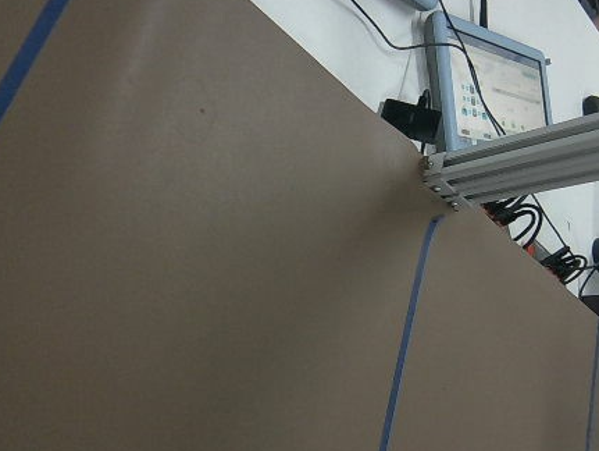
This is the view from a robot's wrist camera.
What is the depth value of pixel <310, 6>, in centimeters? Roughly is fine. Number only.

75

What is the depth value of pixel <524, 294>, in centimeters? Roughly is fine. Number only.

77

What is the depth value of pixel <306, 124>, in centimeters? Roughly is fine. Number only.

57

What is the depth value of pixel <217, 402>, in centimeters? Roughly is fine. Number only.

47

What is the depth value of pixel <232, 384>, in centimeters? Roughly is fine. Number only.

48

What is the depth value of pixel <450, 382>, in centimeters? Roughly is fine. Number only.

65

